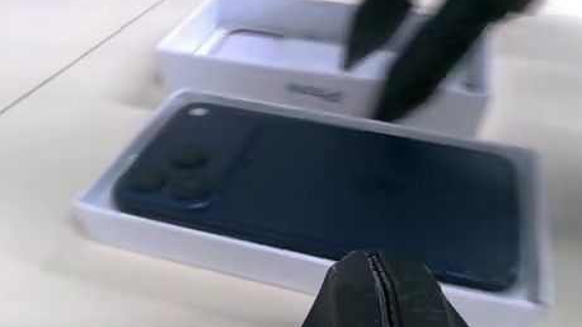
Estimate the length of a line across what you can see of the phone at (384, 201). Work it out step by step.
True span ≈ 15.3 cm
Edge pixels: (140, 155), (519, 227)
Apparent span = √((519 - 140)² + (227 - 155)²) = 386 px
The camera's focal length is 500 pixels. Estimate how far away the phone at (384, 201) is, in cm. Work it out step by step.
Depth = focal length · true span / apparent span = 500 · 15.3 / 386 = 19.8 cm
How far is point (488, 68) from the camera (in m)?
0.264
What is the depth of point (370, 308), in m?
0.072
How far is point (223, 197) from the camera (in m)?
0.191
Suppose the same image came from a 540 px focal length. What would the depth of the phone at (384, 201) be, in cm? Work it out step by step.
Depth = focal length · true span / apparent span = 540 · 15.3 / 386 = 21.4 cm
